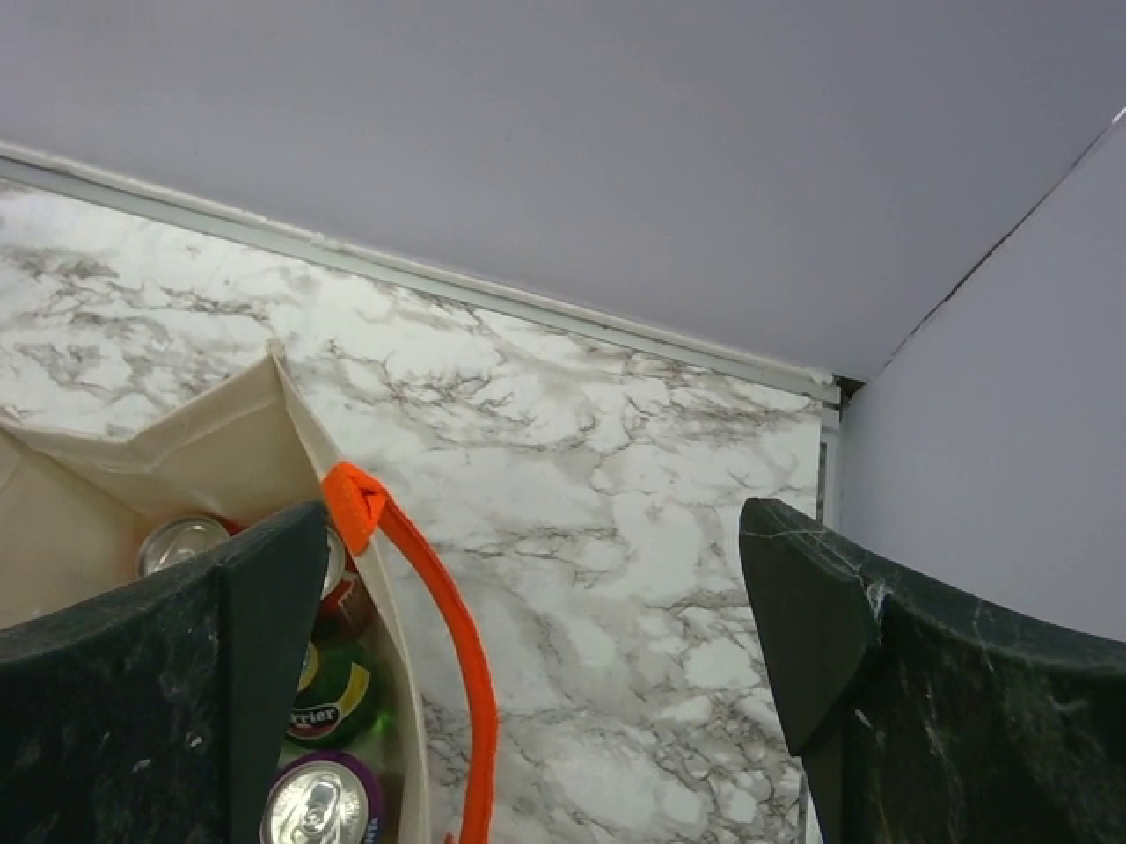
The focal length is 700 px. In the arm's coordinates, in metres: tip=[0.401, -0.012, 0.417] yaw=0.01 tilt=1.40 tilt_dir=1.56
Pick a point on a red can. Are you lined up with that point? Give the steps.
Red can: at (345, 614)
Going straight down, the gripper lands at: (481, 699)
Gap right in the picture ≈ -0.084 m
Gap up in the picture ≈ 0.055 m
Picture right, in the arm's axes = (cos(yaw), sin(yaw)) = (cos(0.01), sin(0.01)) = (1.000, 0.010)
Picture up, in the arm's axes = (-sin(yaw), cos(yaw)) = (-0.010, 1.000)
Move = gap right × picture right + gap up × picture up = -0.084 × (1.000, 0.010) + 0.055 × (-0.010, 1.000) = (-0.085, 0.054) m
Target = tip + move = (0.401, -0.012) + (-0.085, 0.054) = (0.316, 0.042) m
Distance to move = √((-0.085)² + 0.054²) = 0.101 m
Lined up (within 0.02 m)? 0.101 ≥ 0.02, so no
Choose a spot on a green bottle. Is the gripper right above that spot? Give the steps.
Green bottle: at (338, 704)
Going straight down, the gripper lands at: (481, 699)
Gap right in the picture ≈ -0.077 m
Gap up in the picture ≈ -0.002 m
Picture right, in the arm's axes = (cos(yaw), sin(yaw)) = (cos(0.01), sin(0.01)) = (1.000, 0.010)
Picture up, in the arm's axes = (-sin(yaw), cos(yaw)) = (-0.010, 1.000)
Move = gap right × picture right + gap up × picture up = -0.077 × (1.000, 0.010) + (-0.002) × (-0.010, 1.000) = (-0.077, -0.003) m
Target = tip + move = (0.401, -0.012) + (-0.077, -0.003) = (0.324, -0.015) m
Distance to move = √((-0.077)² + (-0.003)²) = 0.077 m
Lined up (within 0.02 m)? 0.077 ≥ 0.02, so no
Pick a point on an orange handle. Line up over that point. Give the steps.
Orange handle: at (361, 505)
Going straight down, the gripper lands at: (481, 699)
Gap right in the picture ≈ -0.058 m
Gap up in the picture ≈ 0.058 m
Picture right, in the arm's axes = (cos(yaw), sin(yaw)) = (cos(0.01), sin(0.01)) = (1.000, 0.010)
Picture up, in the arm's axes = (-sin(yaw), cos(yaw)) = (-0.010, 1.000)
Move = gap right × picture right + gap up × picture up = -0.058 × (1.000, 0.010) + 0.058 × (-0.010, 1.000) = (-0.059, 0.057) m
Target = tip + move = (0.401, -0.012) + (-0.059, 0.057) = (0.342, 0.045) m
Distance to move = √((-0.059)² + 0.057²) = 0.082 m
Lined up already (within 0.02 m)? 0.082 ≥ 0.02, so no
